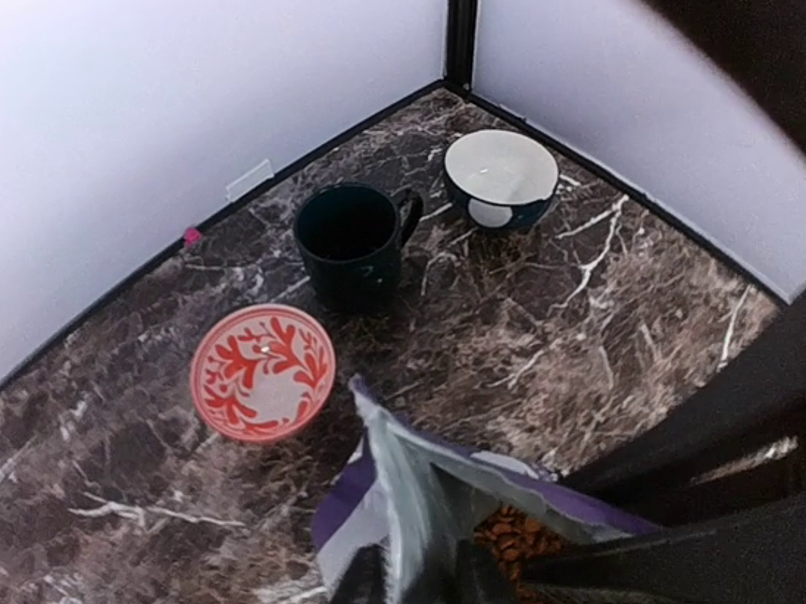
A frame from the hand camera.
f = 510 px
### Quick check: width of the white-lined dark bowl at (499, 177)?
0.111 m

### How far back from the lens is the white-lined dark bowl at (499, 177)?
0.471 m

